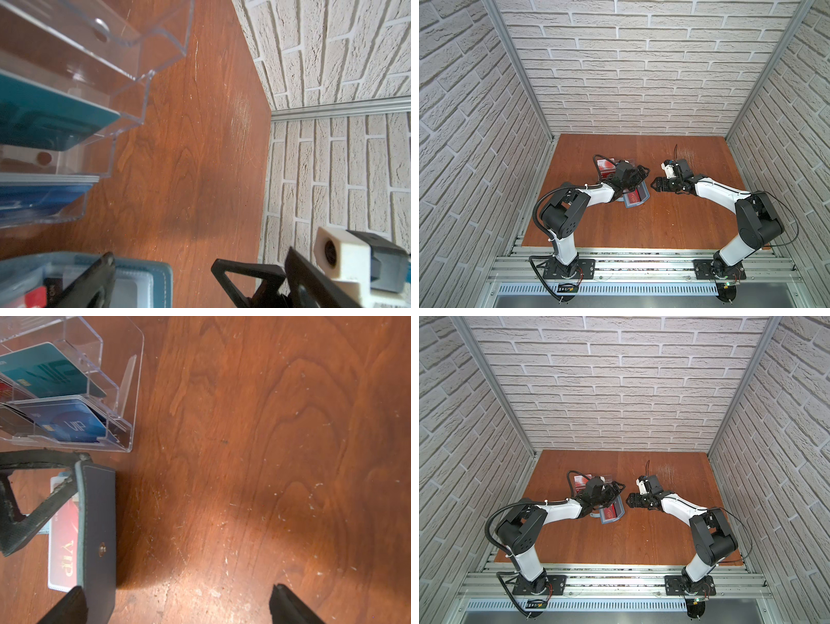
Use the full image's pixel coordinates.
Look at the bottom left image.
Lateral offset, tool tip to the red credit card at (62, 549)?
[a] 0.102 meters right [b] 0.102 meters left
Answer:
[b]
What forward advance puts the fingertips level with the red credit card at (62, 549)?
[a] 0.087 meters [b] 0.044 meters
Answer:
[a]
